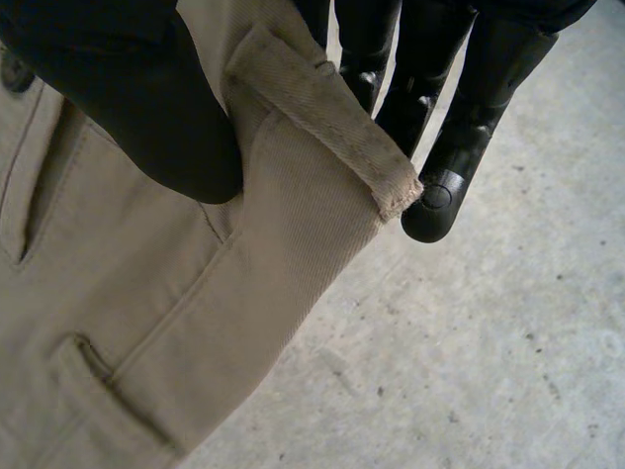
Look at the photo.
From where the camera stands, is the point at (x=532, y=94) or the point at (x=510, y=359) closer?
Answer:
The point at (x=510, y=359), it seems.
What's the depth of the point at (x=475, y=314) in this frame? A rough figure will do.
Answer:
It's about 59 cm away.
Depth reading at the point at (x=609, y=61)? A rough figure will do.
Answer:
About 88 cm from the camera.
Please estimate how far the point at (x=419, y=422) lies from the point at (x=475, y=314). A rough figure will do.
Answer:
Around 18 cm, point to point.
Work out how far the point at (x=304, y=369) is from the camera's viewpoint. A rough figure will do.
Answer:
The camera is 51 cm from the point at (x=304, y=369).
